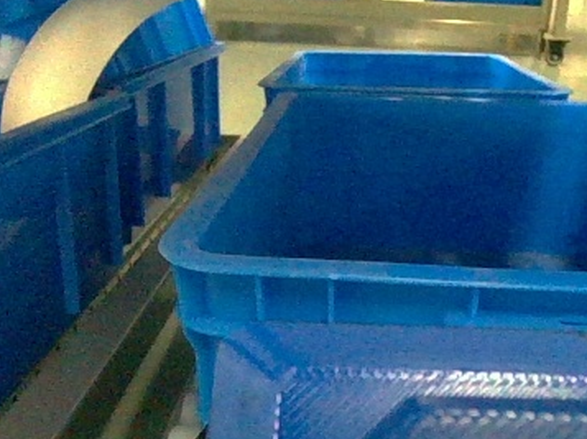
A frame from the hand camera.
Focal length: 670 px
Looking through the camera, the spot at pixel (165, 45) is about 81.3 centimeters away.
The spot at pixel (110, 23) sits 60.2 centimeters from the camera.
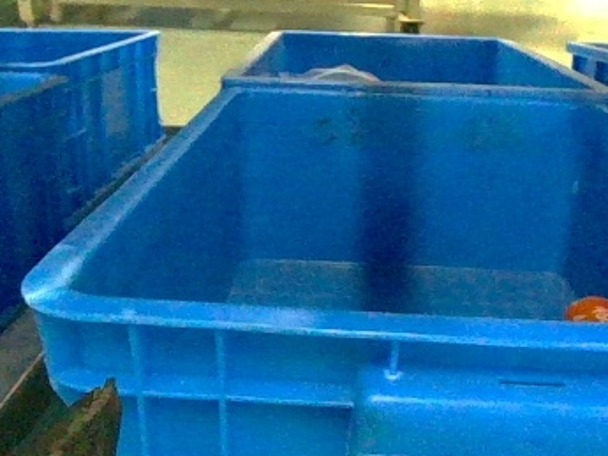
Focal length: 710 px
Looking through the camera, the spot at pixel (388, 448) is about 21.0 centimeters away.
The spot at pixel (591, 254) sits 57.9 centimeters from the camera.
